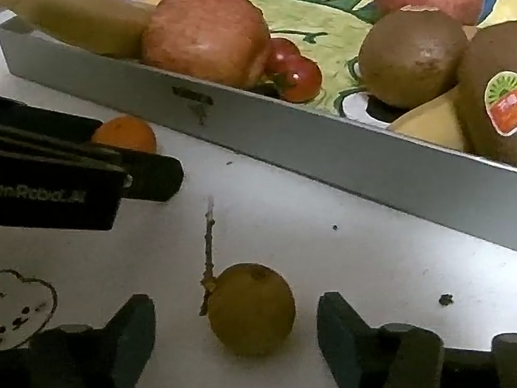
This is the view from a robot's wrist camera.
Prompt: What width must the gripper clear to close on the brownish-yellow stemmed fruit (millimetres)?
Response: 27 mm

